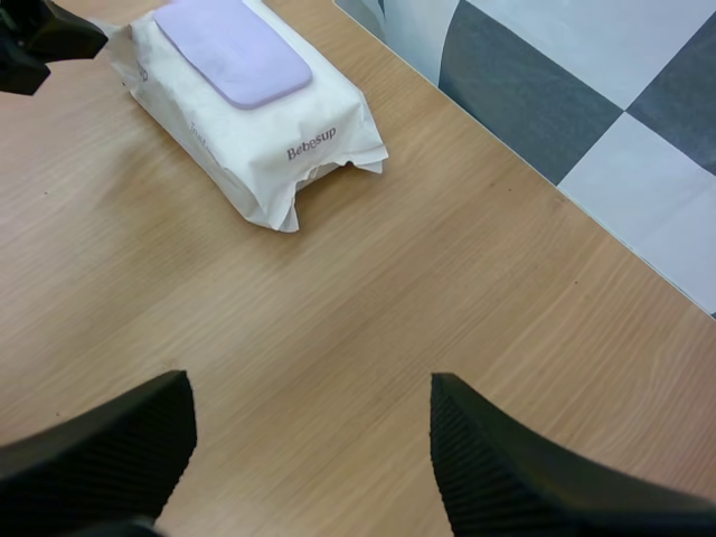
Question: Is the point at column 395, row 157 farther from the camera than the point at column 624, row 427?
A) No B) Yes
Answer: B

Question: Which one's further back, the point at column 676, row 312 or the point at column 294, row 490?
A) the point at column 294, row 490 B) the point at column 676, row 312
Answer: B

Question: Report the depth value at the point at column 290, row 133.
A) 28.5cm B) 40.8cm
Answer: A

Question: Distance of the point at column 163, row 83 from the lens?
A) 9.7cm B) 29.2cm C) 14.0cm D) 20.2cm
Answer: B

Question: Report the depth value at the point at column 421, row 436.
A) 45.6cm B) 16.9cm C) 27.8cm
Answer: C

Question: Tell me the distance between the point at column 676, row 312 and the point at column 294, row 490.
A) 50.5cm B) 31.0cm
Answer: B

